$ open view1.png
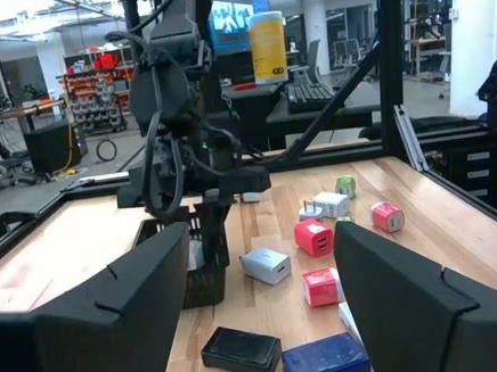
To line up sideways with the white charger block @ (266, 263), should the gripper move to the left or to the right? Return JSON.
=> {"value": "right"}
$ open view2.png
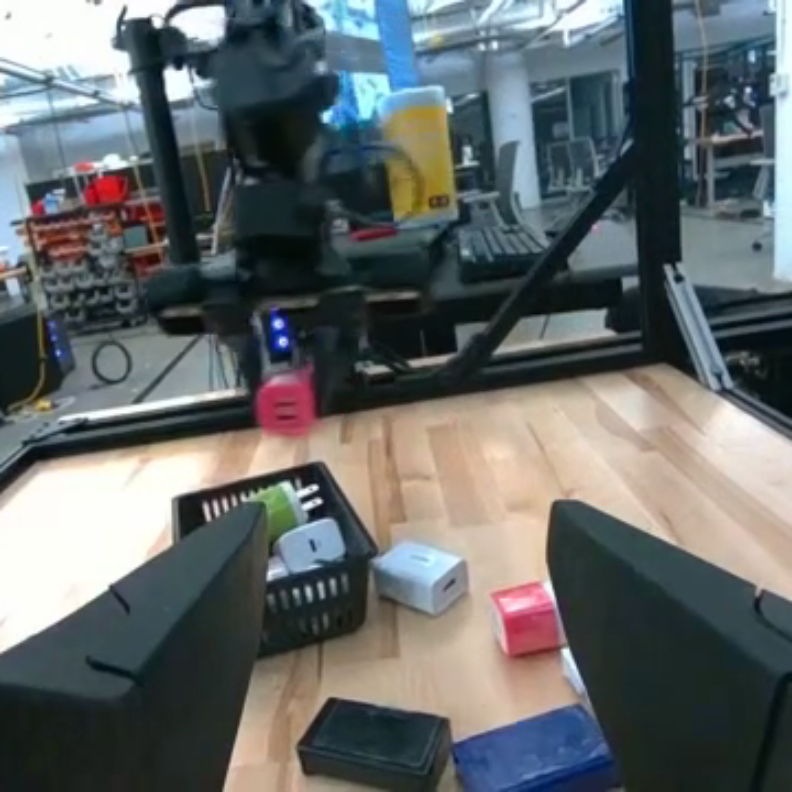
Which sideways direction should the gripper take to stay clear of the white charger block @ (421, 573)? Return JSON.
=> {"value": "left"}
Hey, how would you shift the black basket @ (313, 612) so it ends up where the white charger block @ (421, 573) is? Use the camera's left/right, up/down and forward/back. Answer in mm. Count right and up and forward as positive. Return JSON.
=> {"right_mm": 62, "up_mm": 16, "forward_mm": 27}
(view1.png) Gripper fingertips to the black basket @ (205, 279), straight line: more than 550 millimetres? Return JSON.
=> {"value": false}
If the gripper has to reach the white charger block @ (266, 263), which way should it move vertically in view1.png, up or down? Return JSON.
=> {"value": "down"}
